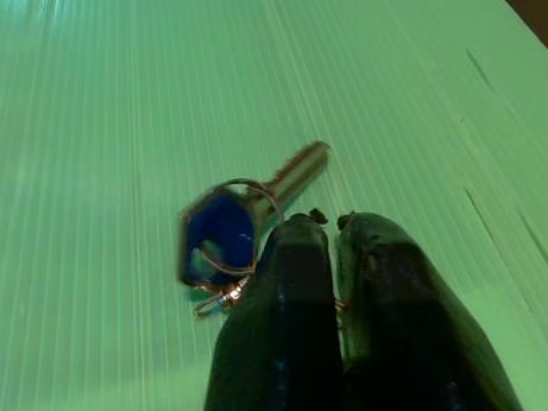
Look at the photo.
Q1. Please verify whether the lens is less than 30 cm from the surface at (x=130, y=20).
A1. Yes

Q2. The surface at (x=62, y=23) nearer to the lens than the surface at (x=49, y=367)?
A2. No

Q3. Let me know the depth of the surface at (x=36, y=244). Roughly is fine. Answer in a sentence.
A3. Its depth is about 14 cm.

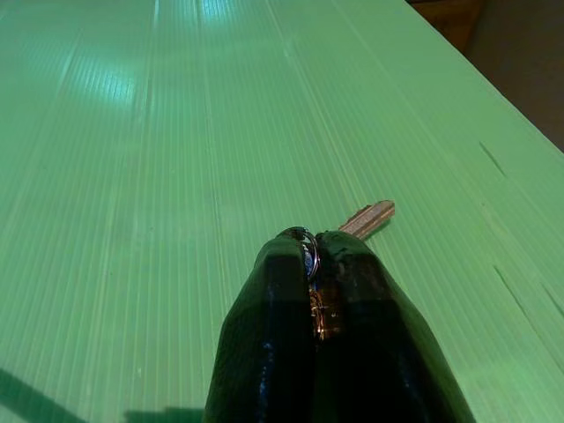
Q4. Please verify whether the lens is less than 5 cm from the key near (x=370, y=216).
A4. No

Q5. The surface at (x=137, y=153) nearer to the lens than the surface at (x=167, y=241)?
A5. No

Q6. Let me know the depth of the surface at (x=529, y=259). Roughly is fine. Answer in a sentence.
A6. Its depth is about 11 cm.

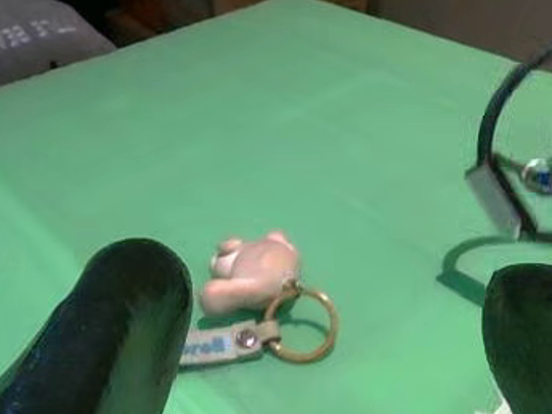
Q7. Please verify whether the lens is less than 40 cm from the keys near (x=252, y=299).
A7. Yes

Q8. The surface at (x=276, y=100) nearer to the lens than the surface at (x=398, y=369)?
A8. No

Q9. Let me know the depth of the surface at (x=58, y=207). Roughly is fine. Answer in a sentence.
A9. Its depth is about 34 cm.

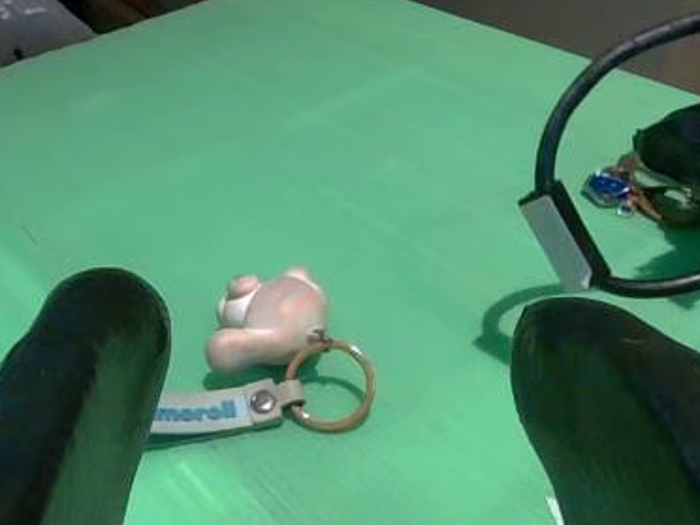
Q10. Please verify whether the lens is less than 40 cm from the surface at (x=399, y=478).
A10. Yes

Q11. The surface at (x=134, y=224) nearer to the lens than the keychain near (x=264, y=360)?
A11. No

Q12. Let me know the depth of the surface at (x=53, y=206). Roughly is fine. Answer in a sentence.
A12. Its depth is about 33 cm.

